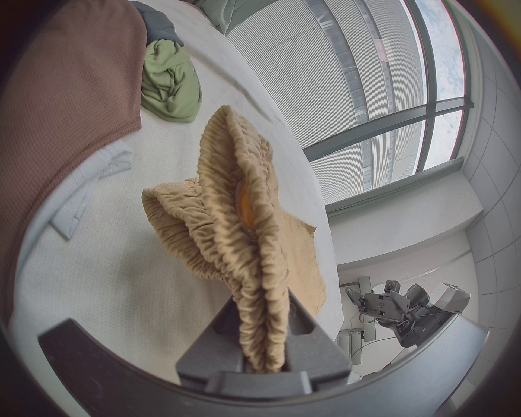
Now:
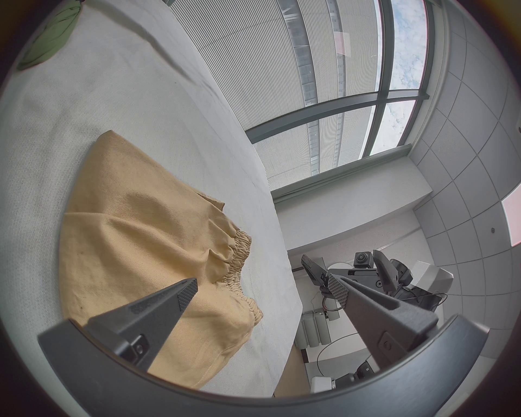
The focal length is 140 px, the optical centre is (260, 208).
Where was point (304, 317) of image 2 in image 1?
[342, 333]
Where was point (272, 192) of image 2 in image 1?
[326, 206]
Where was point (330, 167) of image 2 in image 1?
[384, 182]
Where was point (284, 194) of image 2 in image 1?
[337, 208]
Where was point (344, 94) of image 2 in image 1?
[395, 109]
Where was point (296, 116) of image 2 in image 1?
[351, 134]
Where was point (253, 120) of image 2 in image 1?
[311, 139]
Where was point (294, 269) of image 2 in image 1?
[341, 285]
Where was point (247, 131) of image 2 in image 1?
[304, 149]
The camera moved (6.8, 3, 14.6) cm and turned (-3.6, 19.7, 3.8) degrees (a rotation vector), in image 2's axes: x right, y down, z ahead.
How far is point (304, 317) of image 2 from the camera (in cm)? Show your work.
Same point in image 1: (342, 333)
Lens distortion: too large to triangulate
Estimated depth ≈ 178.3 cm
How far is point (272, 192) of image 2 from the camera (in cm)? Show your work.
Same point in image 1: (326, 206)
Lens distortion: small
Corrected for the turn = (326, 206) rotated by (3.6, -19.7, -3.8) degrees = (273, 195)
Parallax in y = 195 − 192 = 3 px, too small to triangulate
Estimated depth ≈ 201.8 cm
